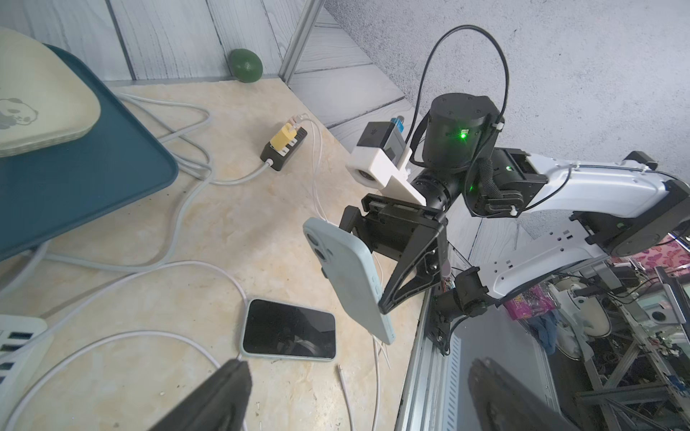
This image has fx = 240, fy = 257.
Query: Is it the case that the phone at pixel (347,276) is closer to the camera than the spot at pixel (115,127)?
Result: yes
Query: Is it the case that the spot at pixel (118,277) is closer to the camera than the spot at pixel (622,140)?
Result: yes
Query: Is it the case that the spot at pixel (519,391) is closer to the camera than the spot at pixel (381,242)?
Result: yes
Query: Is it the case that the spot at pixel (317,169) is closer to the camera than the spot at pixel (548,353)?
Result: yes
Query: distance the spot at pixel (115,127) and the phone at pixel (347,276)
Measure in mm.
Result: about 377 millimetres
